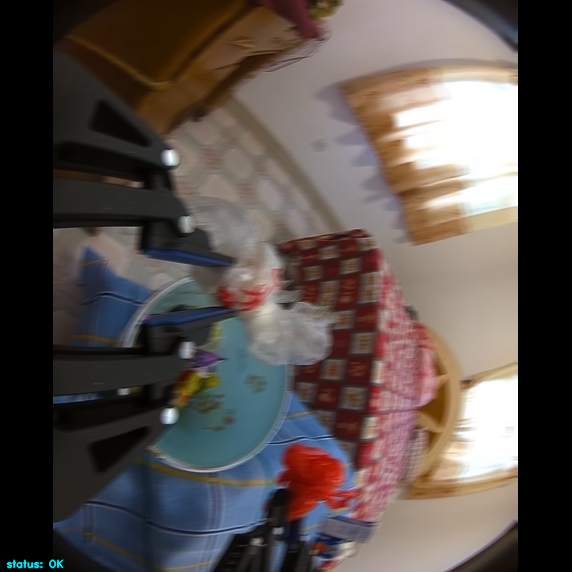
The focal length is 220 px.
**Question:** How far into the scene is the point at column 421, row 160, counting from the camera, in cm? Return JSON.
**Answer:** {"answer_cm": 111.1}

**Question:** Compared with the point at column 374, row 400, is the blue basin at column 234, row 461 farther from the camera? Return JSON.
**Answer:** {"answer": false}

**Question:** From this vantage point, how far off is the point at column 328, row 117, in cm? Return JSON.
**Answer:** {"answer_cm": 109.6}

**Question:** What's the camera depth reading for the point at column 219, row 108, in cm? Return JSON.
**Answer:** {"answer_cm": 106.4}

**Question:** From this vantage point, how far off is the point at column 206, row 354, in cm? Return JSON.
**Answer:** {"answer_cm": 31.4}

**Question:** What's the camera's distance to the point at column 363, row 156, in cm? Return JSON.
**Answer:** {"answer_cm": 129.0}

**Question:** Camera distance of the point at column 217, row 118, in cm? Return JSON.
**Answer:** {"answer_cm": 104.6}

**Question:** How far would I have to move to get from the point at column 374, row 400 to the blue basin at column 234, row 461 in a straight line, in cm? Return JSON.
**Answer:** {"answer_cm": 57.8}

